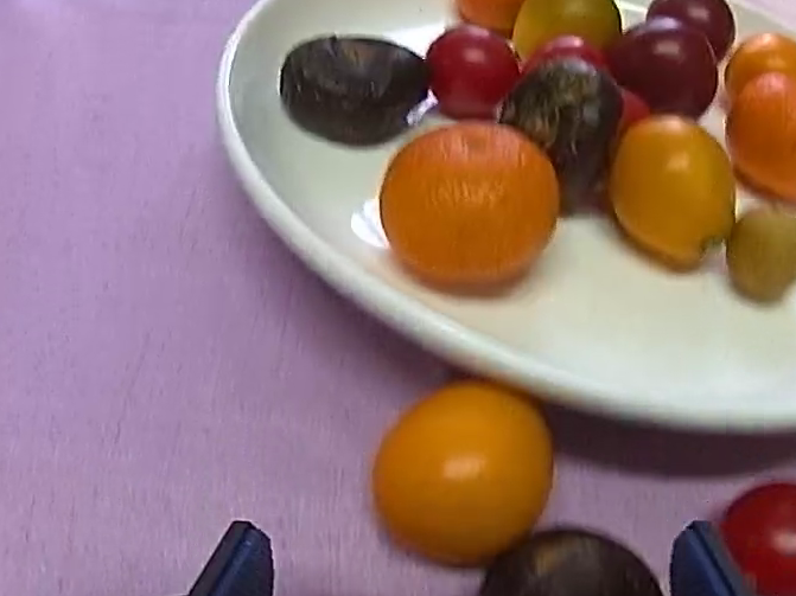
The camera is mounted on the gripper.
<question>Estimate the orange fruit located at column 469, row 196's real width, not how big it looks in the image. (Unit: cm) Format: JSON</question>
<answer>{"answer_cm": 4.4}</answer>
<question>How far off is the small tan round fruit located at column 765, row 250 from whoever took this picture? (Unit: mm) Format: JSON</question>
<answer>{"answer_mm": 194}</answer>
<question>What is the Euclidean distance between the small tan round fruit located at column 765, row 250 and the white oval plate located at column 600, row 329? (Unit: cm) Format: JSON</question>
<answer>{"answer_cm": 5.5}</answer>
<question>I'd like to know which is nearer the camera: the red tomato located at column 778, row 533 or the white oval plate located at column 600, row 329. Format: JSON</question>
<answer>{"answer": "red tomato"}</answer>
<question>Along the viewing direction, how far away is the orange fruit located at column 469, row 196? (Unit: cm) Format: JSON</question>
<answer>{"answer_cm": 16.8}</answer>
